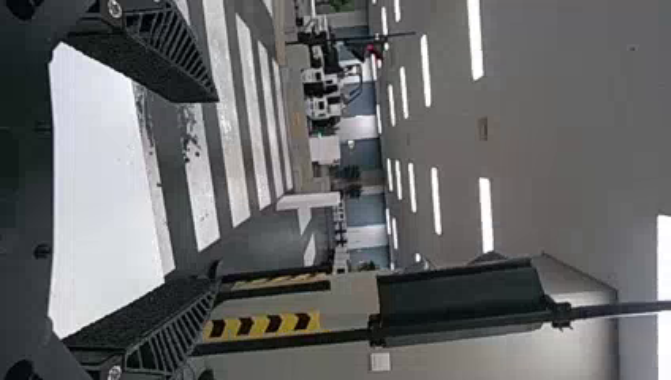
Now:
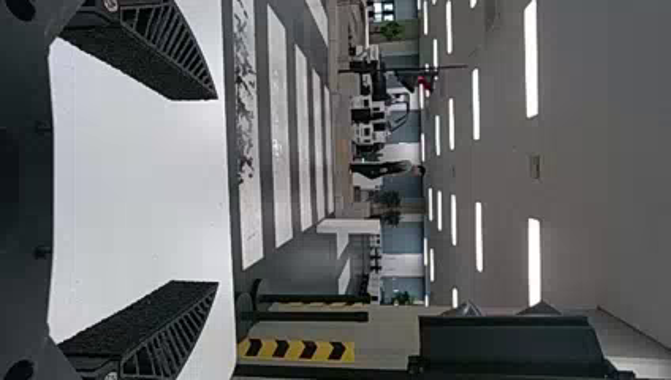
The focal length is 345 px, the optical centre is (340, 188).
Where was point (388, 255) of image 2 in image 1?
[352, 228]
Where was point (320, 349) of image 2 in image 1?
[285, 321]
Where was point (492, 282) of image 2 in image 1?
[451, 244]
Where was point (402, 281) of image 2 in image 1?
[368, 251]
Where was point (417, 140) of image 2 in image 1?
[372, 112]
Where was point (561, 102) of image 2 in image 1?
[503, 62]
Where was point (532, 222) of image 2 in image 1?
[483, 182]
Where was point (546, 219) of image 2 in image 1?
[495, 176]
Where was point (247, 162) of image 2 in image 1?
[192, 140]
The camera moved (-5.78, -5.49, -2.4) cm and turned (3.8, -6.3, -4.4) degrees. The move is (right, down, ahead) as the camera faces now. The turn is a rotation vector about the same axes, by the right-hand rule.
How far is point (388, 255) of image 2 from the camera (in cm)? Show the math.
In image 1: (352, 228)
Lens distortion: small
With the camera's turn undone = (352, 228) rotated by (-3.8, 6.3, 4.4) degrees = (387, 254)
Disparity in x = 387 - 388 = -1 px, too small to triangulate
Depth by eye ≈ 1132.0 cm
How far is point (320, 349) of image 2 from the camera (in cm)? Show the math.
In image 1: (285, 321)
Lens distortion: small
With the camera's turn undone = (285, 321) rotated by (-3.8, 6.3, 4.4) degrees = (311, 343)
Disparity in x = 311 - 320 = -9 px, too small to triangulate
Depth by eye ≈ 224.8 cm
